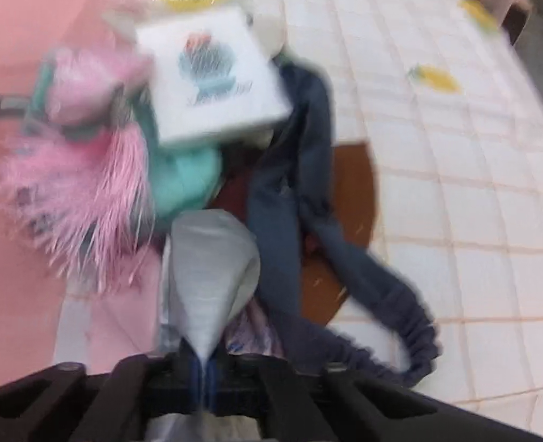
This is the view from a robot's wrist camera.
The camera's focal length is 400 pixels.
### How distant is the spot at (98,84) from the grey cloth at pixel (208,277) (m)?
roughly 0.114 m

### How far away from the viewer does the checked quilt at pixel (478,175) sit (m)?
Roughly 0.260 m.

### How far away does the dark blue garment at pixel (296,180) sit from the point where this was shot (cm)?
Approximately 19.7 cm.

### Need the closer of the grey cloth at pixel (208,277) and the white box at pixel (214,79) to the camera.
I'd say the grey cloth.

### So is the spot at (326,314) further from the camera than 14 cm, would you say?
yes

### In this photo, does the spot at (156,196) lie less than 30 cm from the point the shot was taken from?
yes

